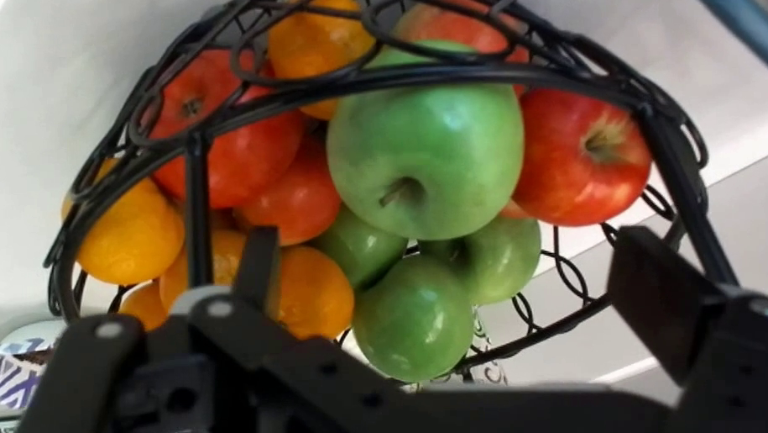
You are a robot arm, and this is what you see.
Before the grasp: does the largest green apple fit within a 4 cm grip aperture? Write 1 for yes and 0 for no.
0

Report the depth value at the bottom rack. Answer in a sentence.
The z-distance from the camera to the bottom rack is 18.8 cm.

